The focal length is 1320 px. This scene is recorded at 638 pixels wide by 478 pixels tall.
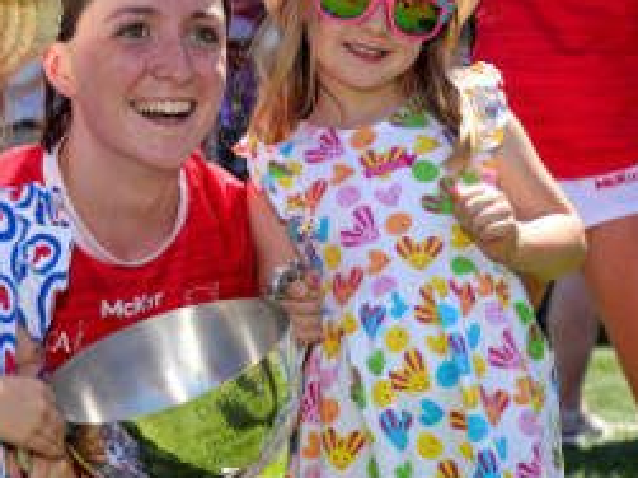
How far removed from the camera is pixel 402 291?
213cm

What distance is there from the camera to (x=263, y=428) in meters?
1.84

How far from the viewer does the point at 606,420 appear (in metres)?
6.04

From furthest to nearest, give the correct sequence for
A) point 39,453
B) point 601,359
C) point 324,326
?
point 601,359 > point 324,326 > point 39,453

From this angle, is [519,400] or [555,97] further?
[555,97]

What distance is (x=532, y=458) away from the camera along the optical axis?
6.88 feet

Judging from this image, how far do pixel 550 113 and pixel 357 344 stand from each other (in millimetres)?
846

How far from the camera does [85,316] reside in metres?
2.17

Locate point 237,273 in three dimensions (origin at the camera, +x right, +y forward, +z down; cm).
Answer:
(-14, 233, 6)

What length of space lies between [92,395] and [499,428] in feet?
2.11

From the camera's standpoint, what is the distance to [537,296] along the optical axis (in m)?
2.65

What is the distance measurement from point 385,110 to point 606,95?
2.01 ft

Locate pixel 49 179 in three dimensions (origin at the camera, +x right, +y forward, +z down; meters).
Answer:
(-0.47, 2.28, -0.11)

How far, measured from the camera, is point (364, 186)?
7.22 ft

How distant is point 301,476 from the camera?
7.08 ft

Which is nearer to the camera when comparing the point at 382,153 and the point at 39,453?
the point at 39,453

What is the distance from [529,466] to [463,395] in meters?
0.15

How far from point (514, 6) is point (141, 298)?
1.07 metres

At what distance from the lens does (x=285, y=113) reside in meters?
2.33

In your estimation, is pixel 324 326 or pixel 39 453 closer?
pixel 39 453

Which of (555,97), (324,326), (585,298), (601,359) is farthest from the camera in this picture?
(601,359)

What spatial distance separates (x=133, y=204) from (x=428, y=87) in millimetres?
544

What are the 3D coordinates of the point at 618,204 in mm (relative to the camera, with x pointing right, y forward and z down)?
(578, 2674, -64)
